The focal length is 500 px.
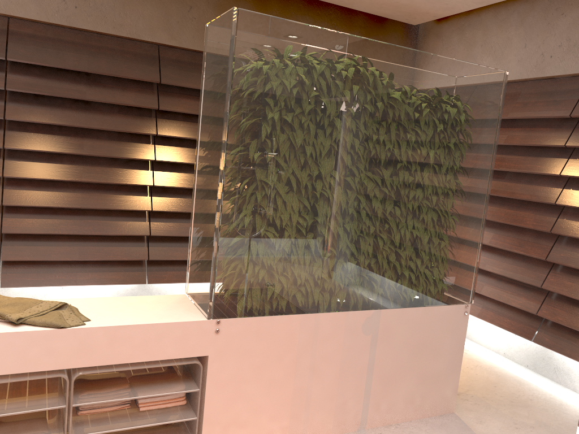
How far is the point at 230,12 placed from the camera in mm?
1871

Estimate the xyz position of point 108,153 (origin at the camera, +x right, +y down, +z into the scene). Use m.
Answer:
(-1.29, -0.45, 3.58)

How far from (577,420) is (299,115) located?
230 centimetres

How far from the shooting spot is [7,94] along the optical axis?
131 inches

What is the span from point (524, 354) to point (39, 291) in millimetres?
3583

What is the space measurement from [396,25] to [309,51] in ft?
9.54

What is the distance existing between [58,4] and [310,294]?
2.68 meters

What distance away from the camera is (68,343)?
178 centimetres

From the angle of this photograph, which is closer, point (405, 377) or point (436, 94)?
point (436, 94)

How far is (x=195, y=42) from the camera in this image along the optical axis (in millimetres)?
3797

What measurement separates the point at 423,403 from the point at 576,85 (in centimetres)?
231

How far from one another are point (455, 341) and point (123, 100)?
8.87ft

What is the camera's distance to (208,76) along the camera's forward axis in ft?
6.84

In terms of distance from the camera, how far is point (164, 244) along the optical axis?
3.91 metres

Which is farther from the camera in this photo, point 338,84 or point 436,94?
point 436,94

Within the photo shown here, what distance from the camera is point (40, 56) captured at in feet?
10.9

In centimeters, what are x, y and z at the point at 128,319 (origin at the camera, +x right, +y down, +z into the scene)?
(-62, 39, 192)

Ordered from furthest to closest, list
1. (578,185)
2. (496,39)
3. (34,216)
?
(496,39)
(34,216)
(578,185)

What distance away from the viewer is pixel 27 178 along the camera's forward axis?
11.1 feet

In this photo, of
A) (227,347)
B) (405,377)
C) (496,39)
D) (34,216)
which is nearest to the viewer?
(227,347)

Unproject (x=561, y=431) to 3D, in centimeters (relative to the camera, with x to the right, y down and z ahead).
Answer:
(143, 113, 263)

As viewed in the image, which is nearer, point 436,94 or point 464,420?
point 436,94

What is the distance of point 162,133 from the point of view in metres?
3.72
